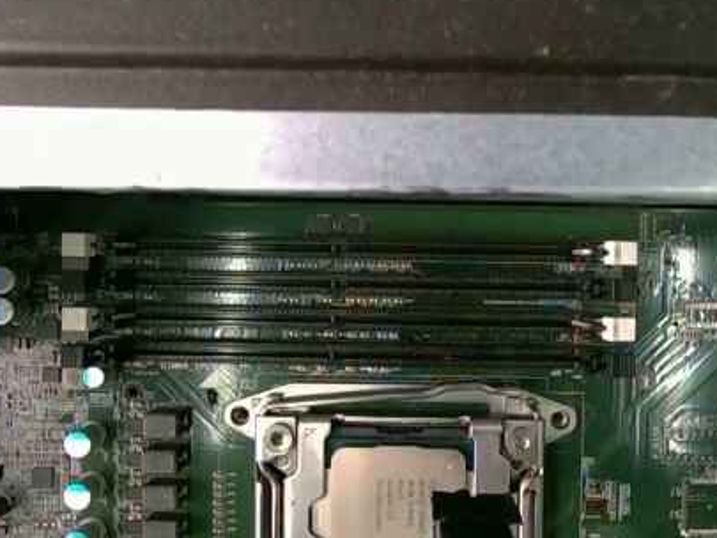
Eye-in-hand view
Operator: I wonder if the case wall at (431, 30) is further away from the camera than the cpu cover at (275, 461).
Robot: no
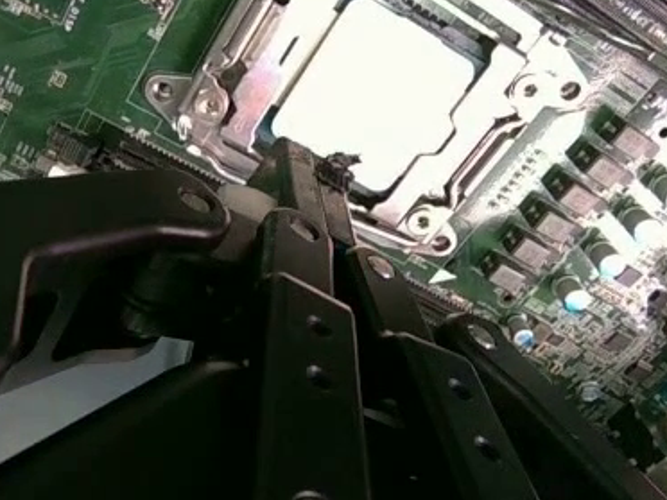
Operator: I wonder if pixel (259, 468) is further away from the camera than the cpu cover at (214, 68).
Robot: no
